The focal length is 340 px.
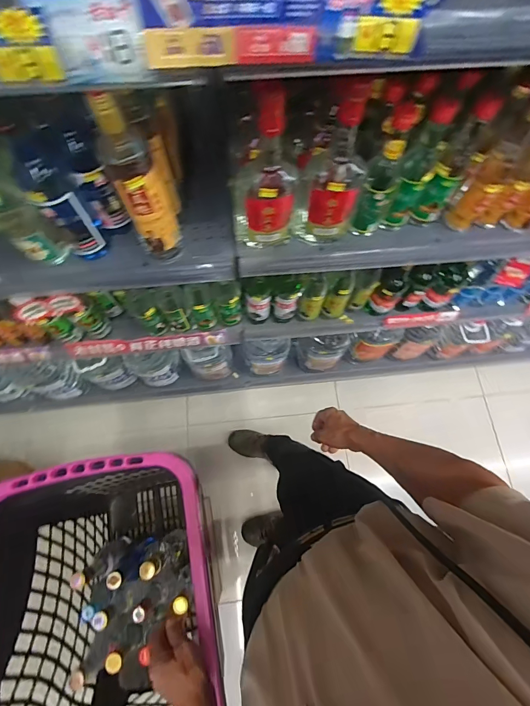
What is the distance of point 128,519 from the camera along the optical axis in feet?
3.087

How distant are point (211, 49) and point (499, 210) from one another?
548 mm

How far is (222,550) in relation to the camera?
3.928 feet

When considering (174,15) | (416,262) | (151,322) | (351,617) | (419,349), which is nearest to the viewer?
(351,617)

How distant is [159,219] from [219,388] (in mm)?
853

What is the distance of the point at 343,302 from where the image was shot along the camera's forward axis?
865mm

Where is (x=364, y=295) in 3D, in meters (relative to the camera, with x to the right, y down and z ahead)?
(0.254, -0.146, 0.870)

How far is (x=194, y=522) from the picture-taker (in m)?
0.554

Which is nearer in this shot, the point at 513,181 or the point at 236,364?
the point at 513,181

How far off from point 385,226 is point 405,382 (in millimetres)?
996

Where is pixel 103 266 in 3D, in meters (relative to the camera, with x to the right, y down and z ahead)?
(-0.327, -0.175, 0.688)

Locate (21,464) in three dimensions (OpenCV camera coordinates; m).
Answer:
(-0.833, 0.383, 1.164)

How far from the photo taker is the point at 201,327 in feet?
2.922

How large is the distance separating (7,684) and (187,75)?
0.892 m

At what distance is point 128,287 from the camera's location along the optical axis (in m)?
0.741

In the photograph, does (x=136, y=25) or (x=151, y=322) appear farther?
(x=151, y=322)

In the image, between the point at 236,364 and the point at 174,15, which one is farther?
the point at 236,364

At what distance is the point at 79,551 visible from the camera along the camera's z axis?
31.12 inches

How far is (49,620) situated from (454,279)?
3.697ft

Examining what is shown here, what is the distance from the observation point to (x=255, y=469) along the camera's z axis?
127.1 centimetres

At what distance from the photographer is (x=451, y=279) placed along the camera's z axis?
0.827m

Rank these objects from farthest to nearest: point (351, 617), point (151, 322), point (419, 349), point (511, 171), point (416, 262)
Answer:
point (419, 349)
point (151, 322)
point (416, 262)
point (511, 171)
point (351, 617)

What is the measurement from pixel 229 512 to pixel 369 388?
0.777 metres
